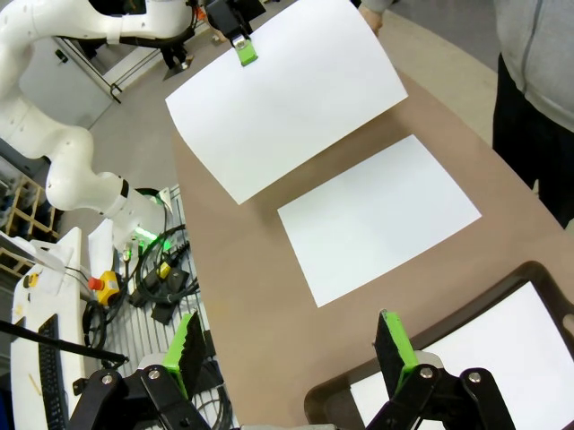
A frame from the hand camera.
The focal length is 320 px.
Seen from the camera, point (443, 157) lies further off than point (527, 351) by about 192 millimetres.
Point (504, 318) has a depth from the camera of 362 millimetres.
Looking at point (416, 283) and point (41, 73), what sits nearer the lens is point (416, 283).
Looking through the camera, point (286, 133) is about 437 millimetres away.
